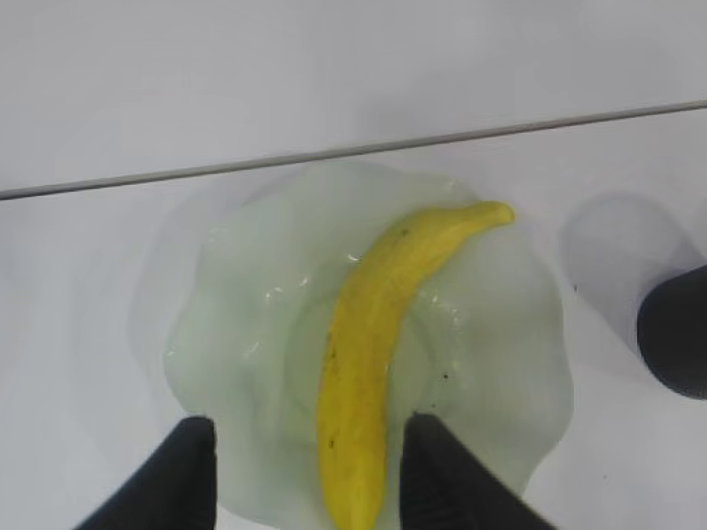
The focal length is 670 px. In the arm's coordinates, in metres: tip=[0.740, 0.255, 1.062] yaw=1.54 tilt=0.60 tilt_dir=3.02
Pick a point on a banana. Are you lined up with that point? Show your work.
Banana: pixel (376, 295)
Spot straight below the gripper: (269, 451)
Offset right in the picture ≈ 0.057 m
Offset up in the picture ≈ 0.087 m
Picture right, in the arm's axes = (cos(yaw), sin(yaw)) = (cos(1.54), sin(1.54)) = (0.031, 1.000)
Picture up, in the arm's axes = (-sin(yaw), cos(yaw)) = (-1.000, 0.031)
Move = offset right * picture right + offset up * picture up = 0.057 * (0.031, 1.000) + 0.087 * (-1.000, 0.031) = (-0.085, 0.060) m
Goal = tip + move = (0.740, 0.255) + (-0.085, 0.060) = (0.655, 0.315) m
Length of the move = sqrt((-0.085)^2 + 0.060^2) = 0.104 m
Lined up (within 0.02 m)? 0.104 >= 0.02, so no
